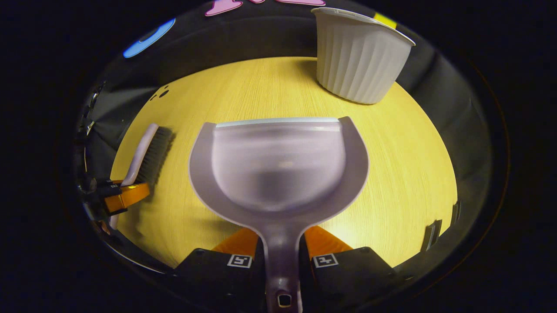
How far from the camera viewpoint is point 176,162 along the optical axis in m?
0.210

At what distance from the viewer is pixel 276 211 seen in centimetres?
14.1

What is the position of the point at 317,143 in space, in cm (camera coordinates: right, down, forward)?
(4.8, -2.4, 17.1)

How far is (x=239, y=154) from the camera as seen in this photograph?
0.172m

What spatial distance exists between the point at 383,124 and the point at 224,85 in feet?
1.302

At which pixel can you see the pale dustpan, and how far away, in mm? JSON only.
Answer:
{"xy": [279, 167], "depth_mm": 166}

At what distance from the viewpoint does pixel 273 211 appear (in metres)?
0.141

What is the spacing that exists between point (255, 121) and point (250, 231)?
14.2cm

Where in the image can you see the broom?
(146, 154)

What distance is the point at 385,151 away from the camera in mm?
199

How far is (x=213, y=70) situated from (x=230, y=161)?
442mm

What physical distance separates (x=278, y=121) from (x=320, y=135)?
5.7 cm

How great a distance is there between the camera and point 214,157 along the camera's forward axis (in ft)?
0.561

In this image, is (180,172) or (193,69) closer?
(180,172)

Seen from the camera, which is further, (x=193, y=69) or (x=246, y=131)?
(x=193, y=69)

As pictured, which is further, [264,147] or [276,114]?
[276,114]

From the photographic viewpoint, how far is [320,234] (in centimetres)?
9.9

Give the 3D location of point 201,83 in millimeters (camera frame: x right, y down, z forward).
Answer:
(-243, -273, 321)

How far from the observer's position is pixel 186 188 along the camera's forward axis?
0.617 ft

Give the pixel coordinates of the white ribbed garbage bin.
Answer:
(358, 60)
